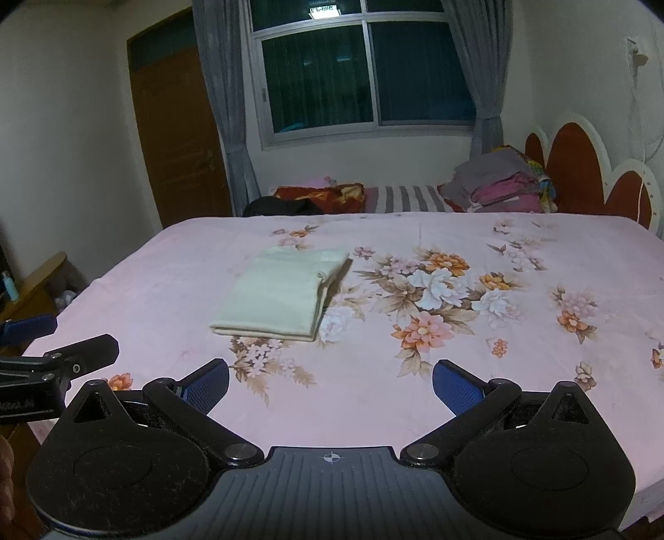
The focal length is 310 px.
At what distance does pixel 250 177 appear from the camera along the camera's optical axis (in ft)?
7.56

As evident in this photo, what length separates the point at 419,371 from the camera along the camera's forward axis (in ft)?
1.35

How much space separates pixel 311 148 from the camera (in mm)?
2233

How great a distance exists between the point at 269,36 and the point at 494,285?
2.44 metres

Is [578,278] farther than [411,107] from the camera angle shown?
No

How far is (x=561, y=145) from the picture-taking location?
1.32m

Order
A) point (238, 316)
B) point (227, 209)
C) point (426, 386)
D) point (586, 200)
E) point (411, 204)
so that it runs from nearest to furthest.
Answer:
point (426, 386) < point (238, 316) < point (586, 200) < point (411, 204) < point (227, 209)

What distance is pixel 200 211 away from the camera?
258.1 cm

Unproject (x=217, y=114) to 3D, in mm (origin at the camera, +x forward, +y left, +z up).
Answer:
(1986, 894, 1328)

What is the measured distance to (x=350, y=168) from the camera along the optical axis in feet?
7.43

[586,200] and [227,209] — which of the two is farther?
[227,209]

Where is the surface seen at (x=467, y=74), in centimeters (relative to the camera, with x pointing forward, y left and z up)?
(166.1, -95.2, 150.9)

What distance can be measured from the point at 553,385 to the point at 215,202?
270.9 centimetres

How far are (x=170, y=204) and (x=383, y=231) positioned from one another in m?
2.53

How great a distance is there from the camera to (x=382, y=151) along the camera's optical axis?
2.17 meters

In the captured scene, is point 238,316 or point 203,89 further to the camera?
point 203,89

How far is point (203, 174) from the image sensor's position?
2392 millimetres

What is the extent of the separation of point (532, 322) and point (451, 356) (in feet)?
0.58

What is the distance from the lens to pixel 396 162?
2185 millimetres

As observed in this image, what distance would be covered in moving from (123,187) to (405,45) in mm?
2680

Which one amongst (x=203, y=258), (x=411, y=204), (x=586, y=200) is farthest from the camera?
(x=411, y=204)

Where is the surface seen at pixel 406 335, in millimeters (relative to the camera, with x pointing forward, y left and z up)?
(480, -116, -75)

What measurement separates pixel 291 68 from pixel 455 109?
129.1 cm
